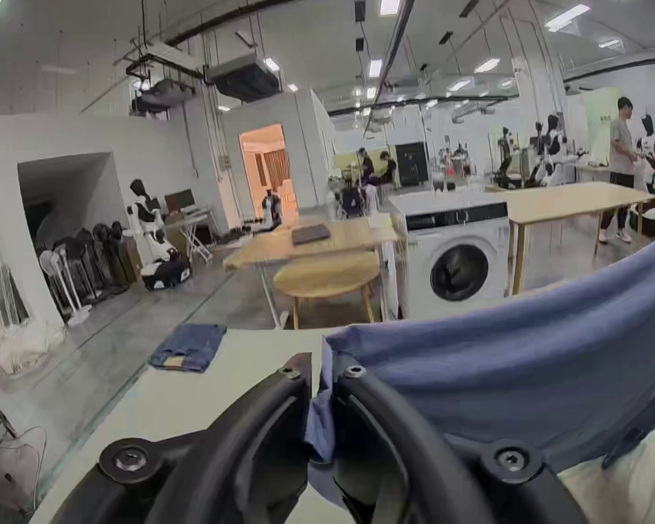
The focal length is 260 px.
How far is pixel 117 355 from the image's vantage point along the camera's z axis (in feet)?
5.959

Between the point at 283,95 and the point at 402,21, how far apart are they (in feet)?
10.439

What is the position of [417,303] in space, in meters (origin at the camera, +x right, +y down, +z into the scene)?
(0.490, 0.229, 1.365)

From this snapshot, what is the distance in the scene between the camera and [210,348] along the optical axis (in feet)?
2.773

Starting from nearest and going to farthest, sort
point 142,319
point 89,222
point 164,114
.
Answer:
1. point 142,319
2. point 89,222
3. point 164,114

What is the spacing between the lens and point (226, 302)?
2576 mm

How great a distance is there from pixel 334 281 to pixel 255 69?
178.12 inches

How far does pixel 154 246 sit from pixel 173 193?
2.033 meters

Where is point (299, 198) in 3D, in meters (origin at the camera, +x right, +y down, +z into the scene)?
(-0.669, -1.528, 6.061)

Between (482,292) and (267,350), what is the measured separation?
1186 mm

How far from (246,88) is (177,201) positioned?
8.936 feet

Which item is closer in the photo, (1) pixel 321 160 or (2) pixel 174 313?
(2) pixel 174 313

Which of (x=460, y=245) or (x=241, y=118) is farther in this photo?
(x=241, y=118)

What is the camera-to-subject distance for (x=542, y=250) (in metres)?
2.250

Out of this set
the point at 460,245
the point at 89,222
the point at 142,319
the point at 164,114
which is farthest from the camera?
the point at 164,114

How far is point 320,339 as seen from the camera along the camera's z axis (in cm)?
89.2

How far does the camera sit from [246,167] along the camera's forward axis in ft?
19.300

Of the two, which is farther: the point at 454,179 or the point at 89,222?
the point at 89,222

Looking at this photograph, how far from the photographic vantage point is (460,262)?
127.6 cm

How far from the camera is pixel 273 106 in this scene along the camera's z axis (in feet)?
17.309

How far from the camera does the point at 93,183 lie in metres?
3.379

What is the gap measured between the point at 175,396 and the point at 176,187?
17.800ft

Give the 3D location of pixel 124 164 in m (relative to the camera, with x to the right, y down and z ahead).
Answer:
(-3.639, -1.686, 3.485)
